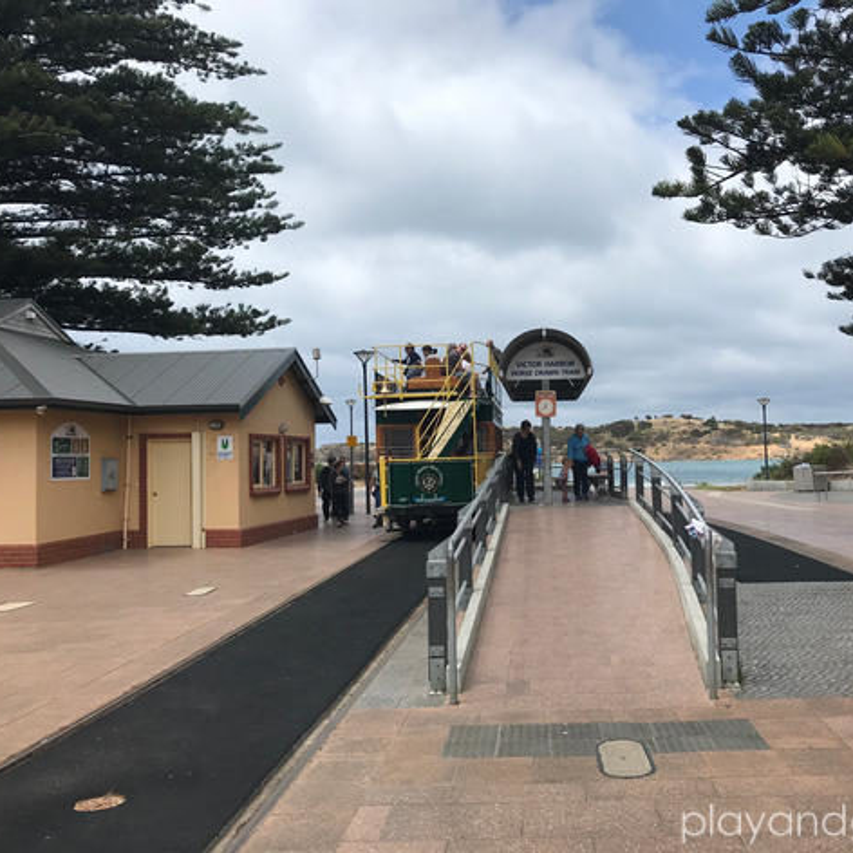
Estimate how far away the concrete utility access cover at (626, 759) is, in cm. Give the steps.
Edge pixels: (597, 759), (652, 759)
Actual size ≈ 31.5 cm
Size in pixels = 652 - 597 = 55 px
Focal length ≈ 800 px
Distance = focal length × actual size / size in pixels = 800 × 31.5 / 55 = 458.2 cm
